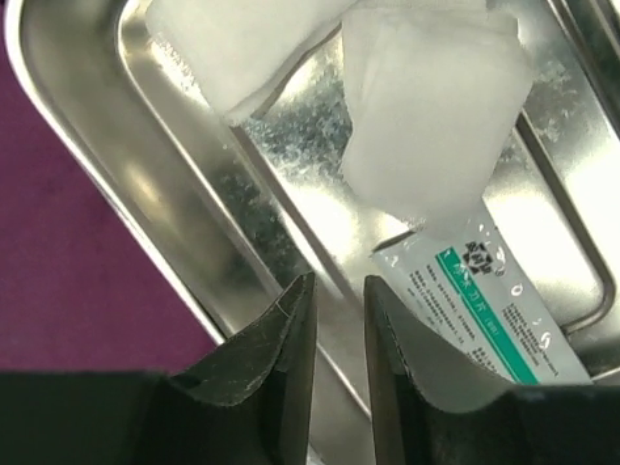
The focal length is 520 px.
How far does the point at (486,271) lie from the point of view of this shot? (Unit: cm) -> 19.0
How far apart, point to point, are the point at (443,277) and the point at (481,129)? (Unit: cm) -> 5.8
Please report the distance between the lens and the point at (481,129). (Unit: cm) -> 16.4
